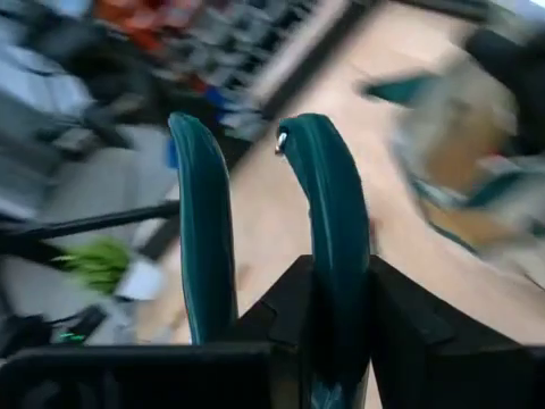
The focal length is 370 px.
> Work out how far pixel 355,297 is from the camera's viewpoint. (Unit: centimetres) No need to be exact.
8 centimetres.
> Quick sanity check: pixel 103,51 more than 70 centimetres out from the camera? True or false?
False.
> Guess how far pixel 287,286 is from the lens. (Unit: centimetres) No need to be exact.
8 centimetres.
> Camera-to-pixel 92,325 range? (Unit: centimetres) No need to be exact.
85 centimetres.
